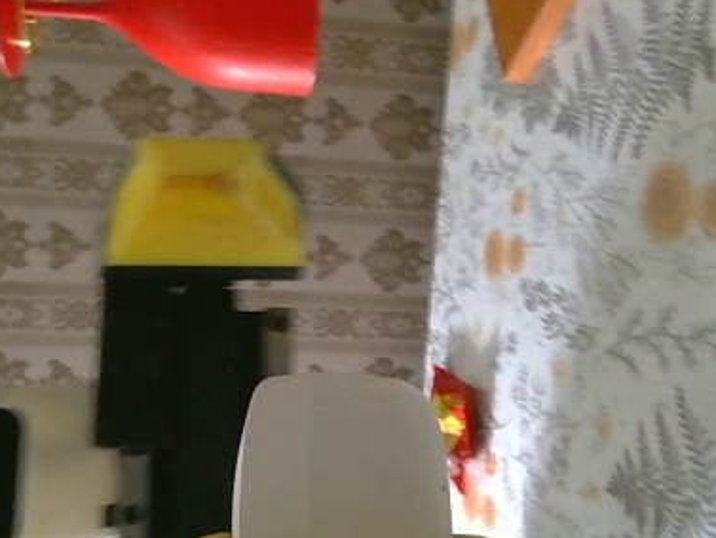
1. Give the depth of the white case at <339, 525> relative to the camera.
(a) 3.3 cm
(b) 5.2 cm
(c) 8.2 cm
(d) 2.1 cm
c
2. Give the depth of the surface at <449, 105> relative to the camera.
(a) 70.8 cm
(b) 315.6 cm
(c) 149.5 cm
a
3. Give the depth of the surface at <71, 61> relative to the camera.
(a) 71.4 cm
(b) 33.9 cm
a
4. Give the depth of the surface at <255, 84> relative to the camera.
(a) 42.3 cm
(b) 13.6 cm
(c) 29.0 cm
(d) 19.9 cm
a
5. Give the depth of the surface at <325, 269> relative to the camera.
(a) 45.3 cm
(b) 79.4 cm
b
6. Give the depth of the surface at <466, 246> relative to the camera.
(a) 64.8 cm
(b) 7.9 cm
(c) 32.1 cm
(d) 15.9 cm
a
